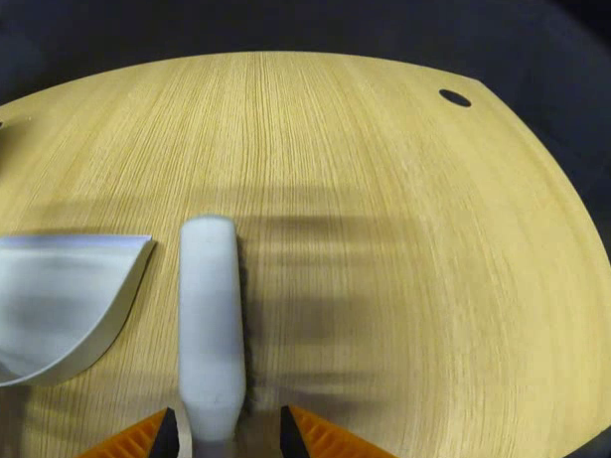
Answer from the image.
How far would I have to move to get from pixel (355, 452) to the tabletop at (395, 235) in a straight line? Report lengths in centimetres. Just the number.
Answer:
18.2
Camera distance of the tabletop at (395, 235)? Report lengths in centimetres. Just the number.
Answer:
24.8
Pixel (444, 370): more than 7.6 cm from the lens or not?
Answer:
Yes.
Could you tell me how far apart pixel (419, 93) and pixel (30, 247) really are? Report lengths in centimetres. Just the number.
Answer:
51.4
